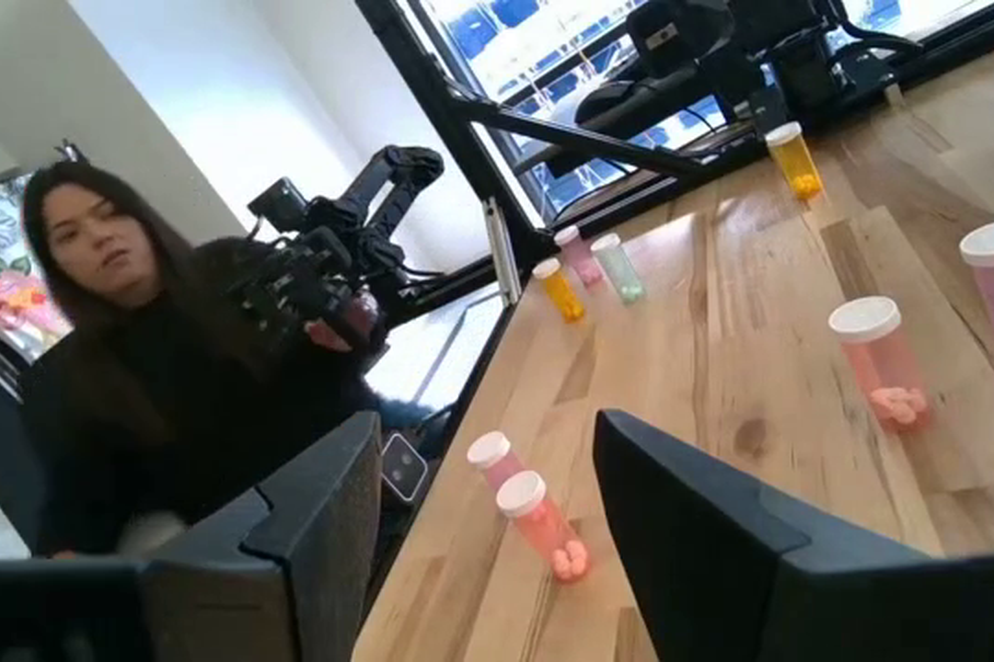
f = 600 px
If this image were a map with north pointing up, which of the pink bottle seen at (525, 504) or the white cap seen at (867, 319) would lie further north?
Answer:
The white cap
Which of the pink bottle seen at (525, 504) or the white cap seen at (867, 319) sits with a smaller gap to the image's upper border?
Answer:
The white cap
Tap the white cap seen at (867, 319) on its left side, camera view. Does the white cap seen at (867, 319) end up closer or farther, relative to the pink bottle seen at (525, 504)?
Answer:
Farther
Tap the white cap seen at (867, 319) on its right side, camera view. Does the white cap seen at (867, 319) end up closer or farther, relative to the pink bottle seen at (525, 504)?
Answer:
Closer
